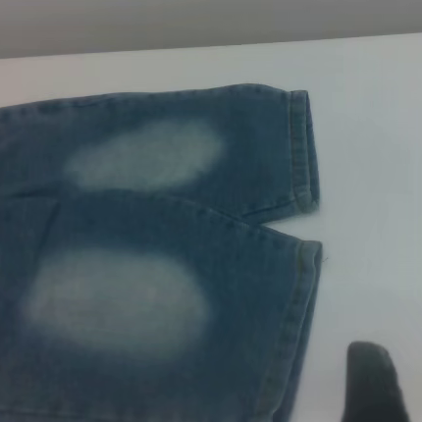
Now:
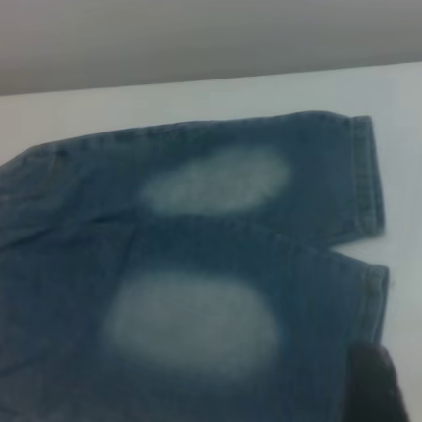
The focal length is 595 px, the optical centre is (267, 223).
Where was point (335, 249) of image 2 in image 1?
[268, 225]
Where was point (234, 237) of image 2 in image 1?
[163, 212]
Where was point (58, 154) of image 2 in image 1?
out of view
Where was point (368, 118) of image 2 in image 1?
[305, 92]
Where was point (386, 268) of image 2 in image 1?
[319, 243]
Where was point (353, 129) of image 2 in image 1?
[290, 103]
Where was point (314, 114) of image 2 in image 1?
[249, 87]
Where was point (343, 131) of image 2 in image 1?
[279, 106]
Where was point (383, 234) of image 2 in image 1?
[318, 209]
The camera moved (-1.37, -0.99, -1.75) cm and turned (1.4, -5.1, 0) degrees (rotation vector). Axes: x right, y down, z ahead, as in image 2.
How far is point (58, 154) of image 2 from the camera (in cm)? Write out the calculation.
Match in image 1: out of view, so can't triangulate
Depth by eye ≈ 71.8 cm
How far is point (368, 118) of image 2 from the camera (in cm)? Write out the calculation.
Match in image 1: (305, 92)
Lens distortion: small
Without the rotation = (305, 92) rotated by (-1.4, 5.1, 0) degrees = (358, 106)
Parallax in y = 106 - 118 = -12 px
Pixels from centre = 106 - 223 = -117 px
Depth = (focal length × move down - pixels from centre × move ahead) / parallax = (595 × (-0.99) - (-117) × (-1.75)) / (-12) = (-589.05 - 204.75) / (-12) = -793.8 / (-12) = 66.1 cm
